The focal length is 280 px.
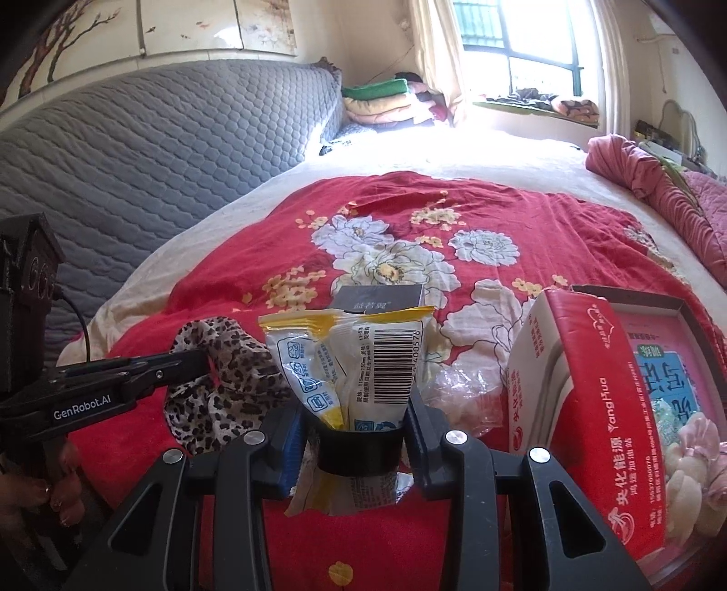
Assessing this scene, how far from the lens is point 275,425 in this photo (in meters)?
0.08

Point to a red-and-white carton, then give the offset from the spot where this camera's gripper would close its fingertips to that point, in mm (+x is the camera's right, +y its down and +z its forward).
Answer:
[586,409], offset (107, 10, -35)

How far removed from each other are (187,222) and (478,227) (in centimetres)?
69.5

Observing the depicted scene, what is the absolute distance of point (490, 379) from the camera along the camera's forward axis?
0.20 m

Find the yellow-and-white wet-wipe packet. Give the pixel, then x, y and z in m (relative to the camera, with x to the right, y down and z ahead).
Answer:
[350,359], at (-0.003, 0.017, 0.100)

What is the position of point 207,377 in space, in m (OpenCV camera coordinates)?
(-0.099, 0.043, 0.163)

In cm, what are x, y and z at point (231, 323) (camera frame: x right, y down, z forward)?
(-8.6, 0.8, 17.6)

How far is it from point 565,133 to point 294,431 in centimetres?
319.8

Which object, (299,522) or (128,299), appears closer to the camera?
(299,522)

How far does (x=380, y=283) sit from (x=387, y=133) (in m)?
1.48

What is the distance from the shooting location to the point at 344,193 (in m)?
0.57

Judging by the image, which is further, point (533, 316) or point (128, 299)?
point (128, 299)

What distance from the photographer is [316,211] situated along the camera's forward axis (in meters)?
0.53

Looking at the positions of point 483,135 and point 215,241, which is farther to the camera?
point 483,135

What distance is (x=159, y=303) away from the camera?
379 mm

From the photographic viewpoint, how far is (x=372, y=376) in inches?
3.80

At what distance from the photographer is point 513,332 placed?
0.24m

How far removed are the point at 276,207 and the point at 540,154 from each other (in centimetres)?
108.2

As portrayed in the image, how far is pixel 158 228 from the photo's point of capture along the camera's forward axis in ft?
1.79

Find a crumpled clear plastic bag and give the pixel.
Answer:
[464,391]

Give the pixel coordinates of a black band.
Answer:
(359, 455)
